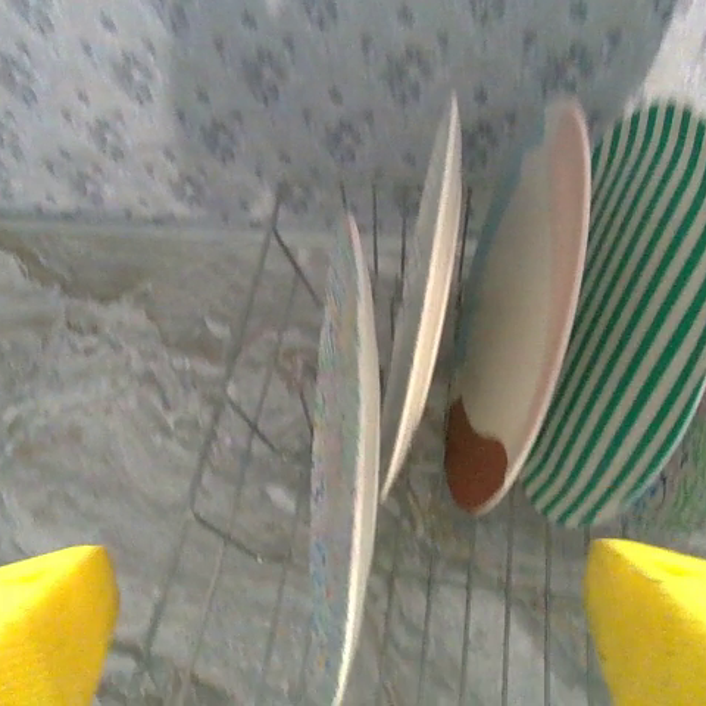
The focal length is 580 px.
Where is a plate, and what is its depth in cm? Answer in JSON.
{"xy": [505, 412], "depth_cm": 31.2}
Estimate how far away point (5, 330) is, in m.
0.575
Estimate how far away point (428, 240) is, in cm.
25.8
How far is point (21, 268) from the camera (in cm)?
61.6
